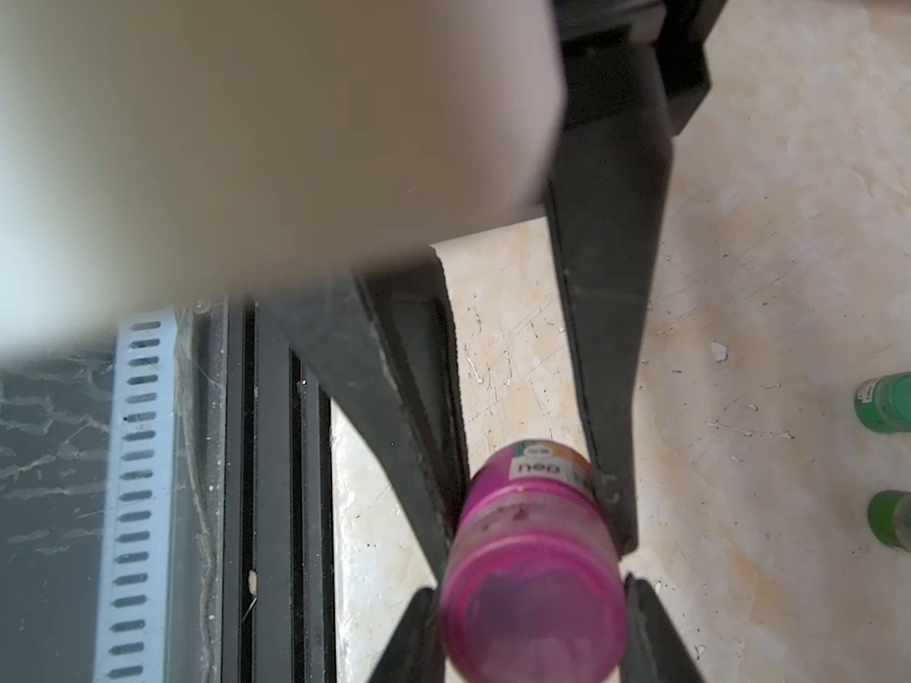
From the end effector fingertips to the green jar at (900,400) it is 31.0 cm.
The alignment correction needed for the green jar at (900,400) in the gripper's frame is 22.6 cm to the right and 8.6 cm down.
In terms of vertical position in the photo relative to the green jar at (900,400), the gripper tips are further down.
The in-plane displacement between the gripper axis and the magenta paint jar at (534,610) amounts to 0.1 cm to the right and 0.8 cm up.
